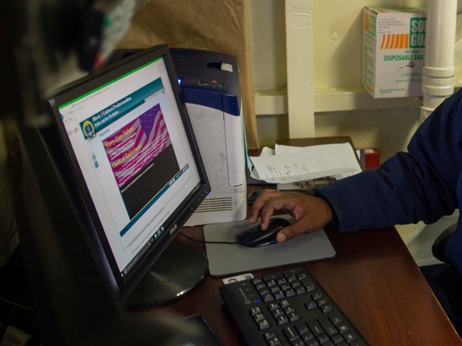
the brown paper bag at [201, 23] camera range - 158cm
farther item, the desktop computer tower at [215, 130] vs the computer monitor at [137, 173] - the desktop computer tower
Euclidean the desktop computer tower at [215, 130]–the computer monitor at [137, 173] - 29cm
